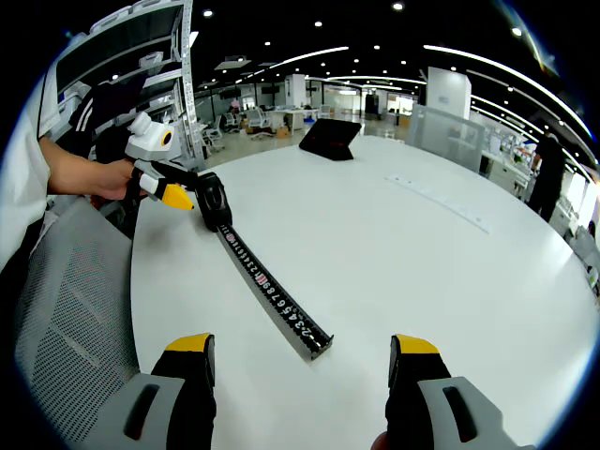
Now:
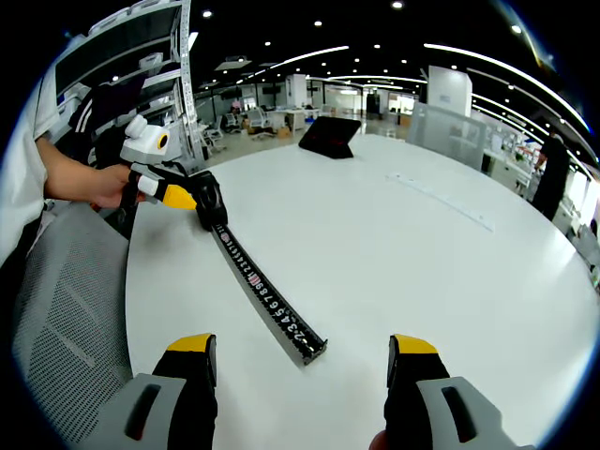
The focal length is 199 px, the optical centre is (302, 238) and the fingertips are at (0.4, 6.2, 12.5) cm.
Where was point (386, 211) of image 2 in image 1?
[386, 212]
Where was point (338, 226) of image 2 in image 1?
[340, 227]
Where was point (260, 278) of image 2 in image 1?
[267, 278]
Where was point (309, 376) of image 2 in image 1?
[314, 372]
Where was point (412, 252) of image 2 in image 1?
[411, 253]
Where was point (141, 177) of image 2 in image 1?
[142, 175]
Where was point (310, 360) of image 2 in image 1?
[317, 355]
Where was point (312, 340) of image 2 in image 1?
[319, 336]
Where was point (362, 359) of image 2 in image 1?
[363, 359]
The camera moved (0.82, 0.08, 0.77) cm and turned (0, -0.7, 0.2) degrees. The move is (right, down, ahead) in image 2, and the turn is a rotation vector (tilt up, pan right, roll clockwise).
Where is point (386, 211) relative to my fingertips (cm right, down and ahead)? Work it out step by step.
Same point in image 1: (386, 212)
Lens distortion: small
Corrected for the turn = (386, 212) rotated by (0, 0.7, -0.2) degrees = (389, 212)
Disparity in x = 389 - 386 = 3 px, too small to triangulate
Depth ≈ 31.6 cm
Right of the camera ≈ 14.3 cm
Down from the camera ≈ -4.7 cm
Offset = (right, down, depth) - fingertips = (14.3, -4.7, 31.6) - (0.4, 6.2, 12.5) = (13.9, -10.9, 19.1) cm
Between the fingers? no
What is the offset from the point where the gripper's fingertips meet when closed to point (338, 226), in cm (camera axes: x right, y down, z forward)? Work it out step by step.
Same point in image 1: (340, 227)
Lens distortion: small
Corrected for the turn = (340, 227) rotated by (0, 0.7, -0.2) degrees = (342, 227)
Disparity in x = 342 - 338 = 4 px, too small to triangulate
Depth ≈ 28.8 cm
Right of the camera = (x - centre x) × depth / focal length = (338 - 302) × 28.8 / 199 = 5.2 cm
Down from the camera = (y - centre y) × depth / focal length = (226 - 238) × 28.8 / 199 = -1.7 cm
Offset = (right, down, depth) - fingertips = (5.2, -1.7, 28.8) - (0.4, 6.2, 12.5) = (4.8, -7.9, 16.3) cm
Between the fingers? no
